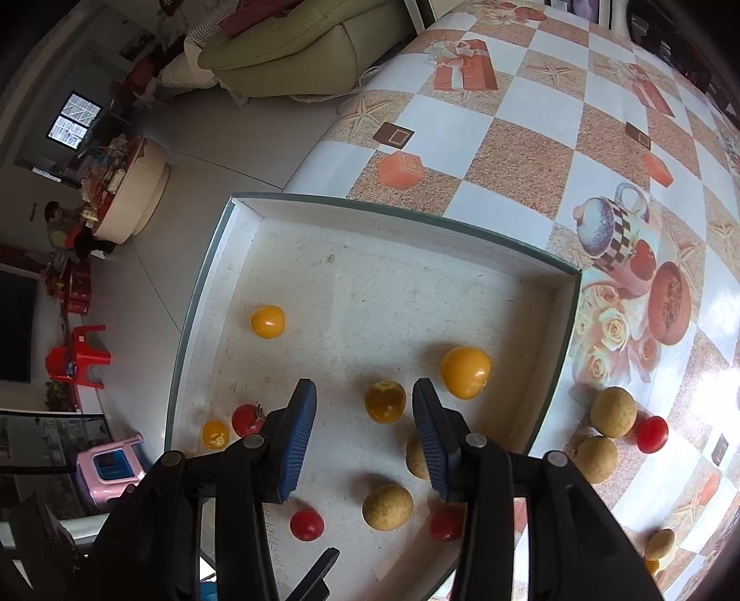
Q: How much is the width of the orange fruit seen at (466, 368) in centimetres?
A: ~2.3cm
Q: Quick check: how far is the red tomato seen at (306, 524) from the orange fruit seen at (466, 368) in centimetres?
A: ~12.8cm
